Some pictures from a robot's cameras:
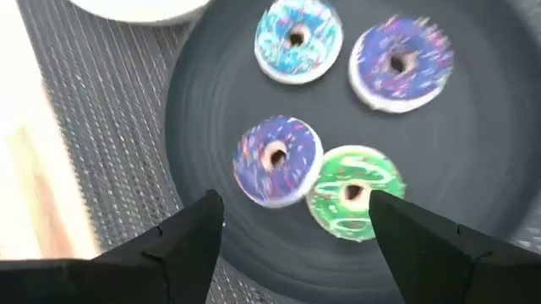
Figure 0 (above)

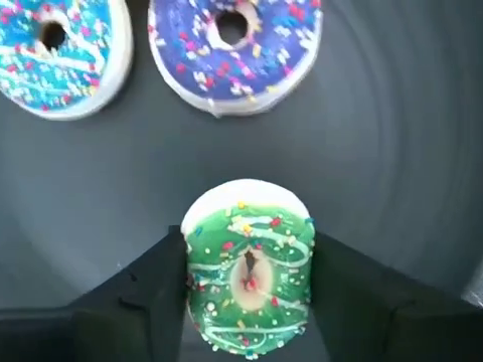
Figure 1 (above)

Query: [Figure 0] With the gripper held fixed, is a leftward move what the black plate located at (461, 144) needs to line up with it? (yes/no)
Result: Yes
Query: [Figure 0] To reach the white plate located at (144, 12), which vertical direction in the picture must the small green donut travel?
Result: up
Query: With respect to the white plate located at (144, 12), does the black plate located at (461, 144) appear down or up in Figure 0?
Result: down
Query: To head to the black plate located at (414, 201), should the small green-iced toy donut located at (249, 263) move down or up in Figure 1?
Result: up
